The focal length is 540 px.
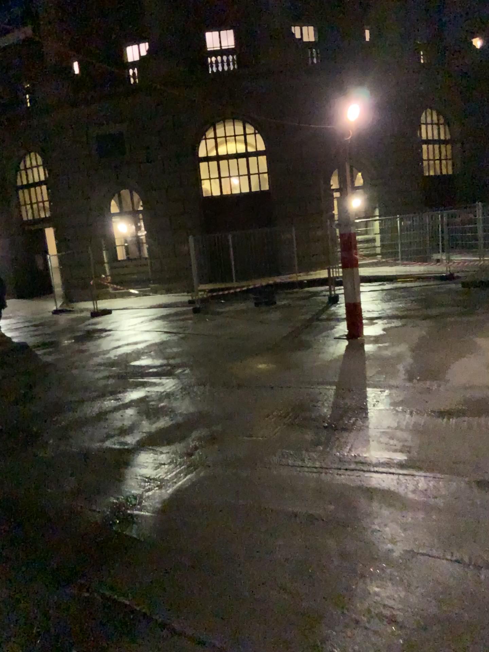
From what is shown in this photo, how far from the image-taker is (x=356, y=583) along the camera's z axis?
7.15 feet

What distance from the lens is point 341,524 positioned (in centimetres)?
265

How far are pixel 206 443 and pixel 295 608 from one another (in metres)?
2.00

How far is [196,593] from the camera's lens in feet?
7.23

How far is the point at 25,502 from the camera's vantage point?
10.3 ft

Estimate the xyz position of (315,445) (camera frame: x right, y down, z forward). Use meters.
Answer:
(0.50, 0.87, 3.73)

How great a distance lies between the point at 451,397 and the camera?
4430 millimetres

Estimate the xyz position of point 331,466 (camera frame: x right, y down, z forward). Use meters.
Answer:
(0.54, 0.91, 3.38)

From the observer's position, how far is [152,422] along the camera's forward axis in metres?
4.53

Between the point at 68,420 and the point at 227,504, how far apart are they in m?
2.23

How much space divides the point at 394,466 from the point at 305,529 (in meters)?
0.91

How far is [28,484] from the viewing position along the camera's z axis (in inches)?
132

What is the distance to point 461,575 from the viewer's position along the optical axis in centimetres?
217

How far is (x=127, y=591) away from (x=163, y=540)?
387 mm

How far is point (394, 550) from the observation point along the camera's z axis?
2391mm

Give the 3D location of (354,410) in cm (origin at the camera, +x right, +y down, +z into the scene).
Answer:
(89, 73, 438)
